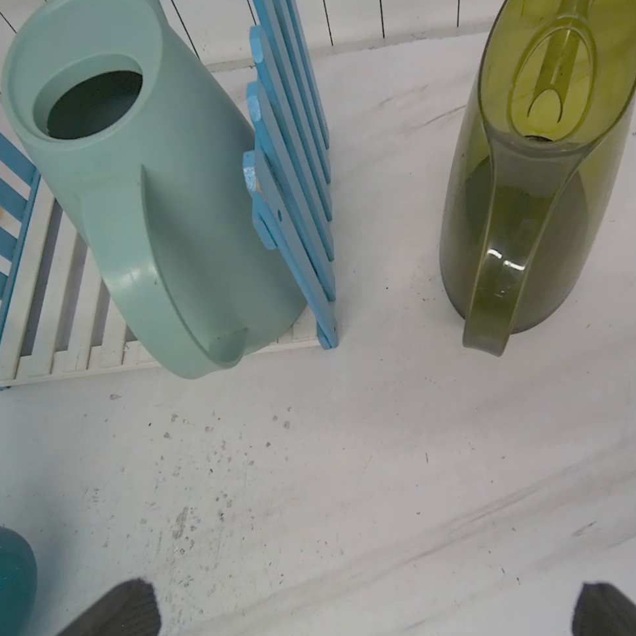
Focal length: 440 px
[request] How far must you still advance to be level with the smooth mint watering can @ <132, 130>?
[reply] Around 148 millimetres
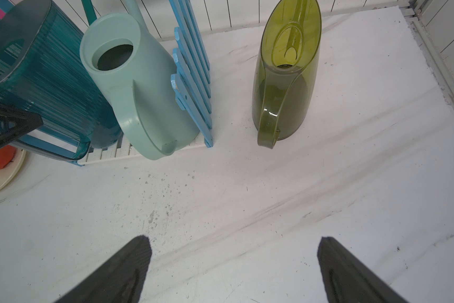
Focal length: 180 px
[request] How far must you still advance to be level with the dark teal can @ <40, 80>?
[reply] Around 191 millimetres
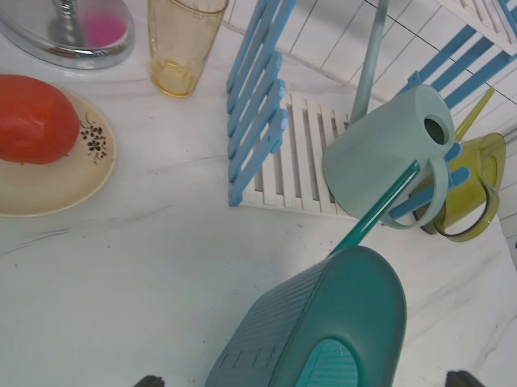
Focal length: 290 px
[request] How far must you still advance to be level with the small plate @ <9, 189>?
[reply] Around 200 millimetres
